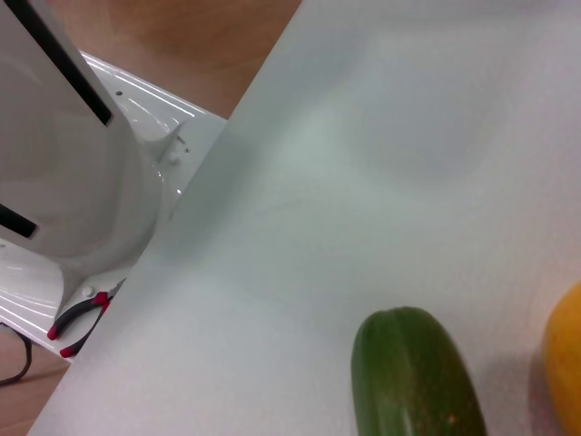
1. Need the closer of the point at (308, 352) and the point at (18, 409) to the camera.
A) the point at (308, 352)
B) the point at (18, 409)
A
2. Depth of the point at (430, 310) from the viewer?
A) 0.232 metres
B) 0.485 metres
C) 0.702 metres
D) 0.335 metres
A
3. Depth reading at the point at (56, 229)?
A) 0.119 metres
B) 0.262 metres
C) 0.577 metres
C
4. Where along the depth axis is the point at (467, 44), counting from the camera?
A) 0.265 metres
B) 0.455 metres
A
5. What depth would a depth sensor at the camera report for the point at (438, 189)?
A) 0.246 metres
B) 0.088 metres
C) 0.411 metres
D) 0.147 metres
A
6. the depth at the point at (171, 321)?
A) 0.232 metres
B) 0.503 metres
A
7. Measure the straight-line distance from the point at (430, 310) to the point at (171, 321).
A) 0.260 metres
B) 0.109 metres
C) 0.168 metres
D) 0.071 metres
B
